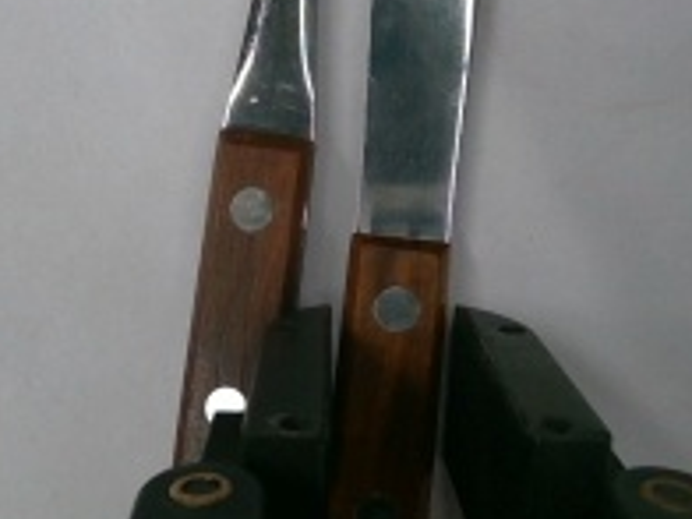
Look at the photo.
Question: Say the depth of the surface at (365, 308).
A: 2in B: 4in
Answer: B

Question: Taking depth into account, what's the distance between the surface at (365, 308) and the surface at (86, 58)?
A: 8in B: 2in C: 1in D: 4in
Answer: B

Question: What's the range from the camera to the surface at (203, 337)?
A: 9in B: 6in C: 4in
Answer: C

Question: What depth does the camera see the surface at (485, 107) at, in inches? Roughly is fine.
Answer: 4in

Question: How far are the surface at (485, 107) and the surface at (132, 453) from each other?
A: 6in B: 3in
Answer: B

Question: How far apart, point to point, are the surface at (538, 315) and the surface at (203, 337)?
A: 3in B: 2in
Answer: B

